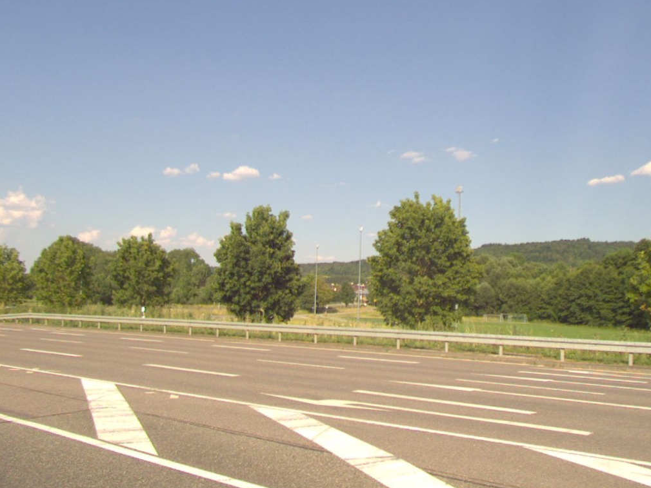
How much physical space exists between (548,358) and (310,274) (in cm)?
2984

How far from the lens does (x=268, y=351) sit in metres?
17.1

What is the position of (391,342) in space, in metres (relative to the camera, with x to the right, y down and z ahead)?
(2.34, 3.42, 22.76)

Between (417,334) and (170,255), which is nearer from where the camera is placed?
(417,334)

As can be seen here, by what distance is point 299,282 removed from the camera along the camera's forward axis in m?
50.1

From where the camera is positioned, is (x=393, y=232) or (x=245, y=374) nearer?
(x=245, y=374)

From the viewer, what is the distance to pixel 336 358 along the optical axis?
15.6m

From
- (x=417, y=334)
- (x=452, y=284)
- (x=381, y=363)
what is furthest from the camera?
(x=452, y=284)

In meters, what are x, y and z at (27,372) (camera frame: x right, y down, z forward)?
(-4.67, 1.96, 9.93)

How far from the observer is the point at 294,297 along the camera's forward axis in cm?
4801

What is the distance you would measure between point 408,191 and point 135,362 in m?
30.3

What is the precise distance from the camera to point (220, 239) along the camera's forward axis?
4724 centimetres

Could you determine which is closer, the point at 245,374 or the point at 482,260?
the point at 245,374

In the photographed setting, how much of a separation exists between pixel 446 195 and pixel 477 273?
489cm

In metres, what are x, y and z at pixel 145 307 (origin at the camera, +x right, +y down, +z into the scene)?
(-11.21, 3.88, 39.77)

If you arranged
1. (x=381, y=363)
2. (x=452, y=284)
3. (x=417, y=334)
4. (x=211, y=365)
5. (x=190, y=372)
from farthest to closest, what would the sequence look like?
(x=452, y=284) > (x=417, y=334) > (x=381, y=363) > (x=211, y=365) > (x=190, y=372)

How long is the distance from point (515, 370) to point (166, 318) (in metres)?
24.8

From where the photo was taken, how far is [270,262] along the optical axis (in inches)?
1799

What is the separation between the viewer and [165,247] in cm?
5961

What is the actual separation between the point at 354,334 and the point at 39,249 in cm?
5408

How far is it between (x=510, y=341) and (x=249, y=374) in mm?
13909

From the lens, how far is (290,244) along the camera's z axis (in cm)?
4713

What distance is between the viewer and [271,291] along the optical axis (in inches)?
1865
